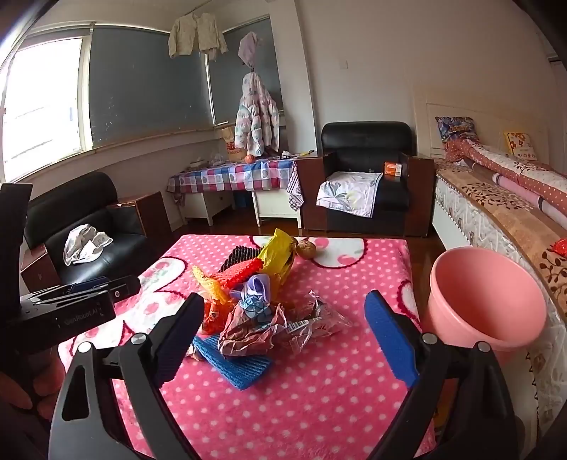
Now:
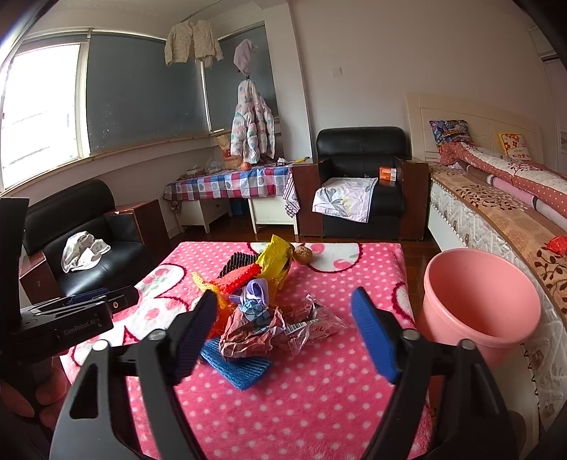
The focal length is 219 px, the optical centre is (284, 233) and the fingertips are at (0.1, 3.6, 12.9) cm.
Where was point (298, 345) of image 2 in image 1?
[300, 343]
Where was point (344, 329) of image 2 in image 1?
[348, 328]
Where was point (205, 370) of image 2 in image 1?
[203, 368]
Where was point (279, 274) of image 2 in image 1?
[281, 269]
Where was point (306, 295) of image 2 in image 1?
[309, 291]
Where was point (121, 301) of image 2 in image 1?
[123, 290]
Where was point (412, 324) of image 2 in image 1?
[418, 324]
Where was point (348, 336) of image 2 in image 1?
[352, 335]
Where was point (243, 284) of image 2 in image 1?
[244, 279]
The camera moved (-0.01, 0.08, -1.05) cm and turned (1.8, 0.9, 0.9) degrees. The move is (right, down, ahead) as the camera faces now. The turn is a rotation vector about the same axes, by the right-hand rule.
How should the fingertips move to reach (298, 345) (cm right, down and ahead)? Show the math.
In image 1: (300, 343)
Lens distortion: small
With the camera's turn undone = (300, 343) rotated by (-1.8, -0.9, -0.9) degrees = (299, 351)
Shift in y = 351 − 345 = 6 px, too small to triangulate
Estimated depth ≈ 22.3 cm
Right of the camera ≈ 1.6 cm
Down from the camera ≈ 12.6 cm
Offset = (right, down, depth) − fingertips = (1.6, 12.6, 22.3) − (0.1, 3.6, 12.9) = (1.5, 9.0, 9.4) cm
Would the fingertips close on that exact spot? no
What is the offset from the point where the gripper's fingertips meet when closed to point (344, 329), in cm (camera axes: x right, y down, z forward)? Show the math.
In image 1: (348, 328)
Lens distortion: too large to triangulate
Estimated depth ≈ 25.2 cm
Right of the camera ≈ 7.7 cm
Down from the camera ≈ 12.3 cm
Offset = (right, down, depth) − fingertips = (7.7, 12.3, 25.2) − (0.1, 3.6, 12.9) = (7.6, 8.7, 12.3) cm
Would the fingertips close on that exact spot? no
